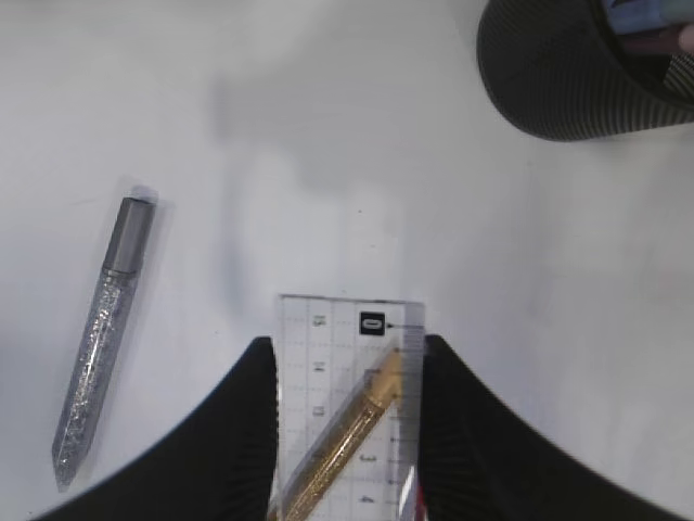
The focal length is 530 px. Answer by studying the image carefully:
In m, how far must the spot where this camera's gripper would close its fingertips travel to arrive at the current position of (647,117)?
0.099

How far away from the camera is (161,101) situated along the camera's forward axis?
228mm

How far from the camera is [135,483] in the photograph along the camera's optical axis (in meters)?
0.067

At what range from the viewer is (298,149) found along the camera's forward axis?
23.0cm

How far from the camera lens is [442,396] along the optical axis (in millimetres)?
90

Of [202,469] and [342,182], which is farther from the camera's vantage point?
[342,182]

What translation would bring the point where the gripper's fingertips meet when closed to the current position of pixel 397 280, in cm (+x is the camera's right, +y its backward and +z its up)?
(2.3, -11.6, 0.7)

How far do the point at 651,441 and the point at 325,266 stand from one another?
17.0cm

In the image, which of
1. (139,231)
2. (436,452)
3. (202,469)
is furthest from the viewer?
(139,231)

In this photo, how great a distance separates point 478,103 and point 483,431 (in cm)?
17.6

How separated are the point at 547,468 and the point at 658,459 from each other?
224 mm

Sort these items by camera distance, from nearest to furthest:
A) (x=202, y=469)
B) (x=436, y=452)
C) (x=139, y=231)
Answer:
(x=202, y=469) < (x=436, y=452) < (x=139, y=231)

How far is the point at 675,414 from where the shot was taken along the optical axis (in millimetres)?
245

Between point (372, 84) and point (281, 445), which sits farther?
point (372, 84)

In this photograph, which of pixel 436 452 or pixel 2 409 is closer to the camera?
pixel 436 452

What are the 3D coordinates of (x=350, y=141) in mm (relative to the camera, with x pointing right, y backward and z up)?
(1, -230, 42)

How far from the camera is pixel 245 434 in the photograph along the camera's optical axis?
0.268 ft

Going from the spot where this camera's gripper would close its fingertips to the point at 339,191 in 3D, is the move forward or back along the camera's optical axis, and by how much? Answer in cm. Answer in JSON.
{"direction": "forward", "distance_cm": 11.1}

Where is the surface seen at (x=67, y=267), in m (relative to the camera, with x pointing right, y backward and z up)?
(-0.123, -0.235, -0.012)

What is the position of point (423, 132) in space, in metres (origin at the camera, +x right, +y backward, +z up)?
(0.032, -0.230, 0.046)

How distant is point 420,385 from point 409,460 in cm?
2.0

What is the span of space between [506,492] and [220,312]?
0.189 meters

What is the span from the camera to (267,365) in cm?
10.2

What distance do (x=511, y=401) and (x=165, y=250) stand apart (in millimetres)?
169

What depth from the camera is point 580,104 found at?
0.525 feet

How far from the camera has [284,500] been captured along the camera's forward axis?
0.118 metres

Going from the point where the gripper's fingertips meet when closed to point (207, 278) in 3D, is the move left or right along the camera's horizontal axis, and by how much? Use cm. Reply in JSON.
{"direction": "left", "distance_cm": 6.1}
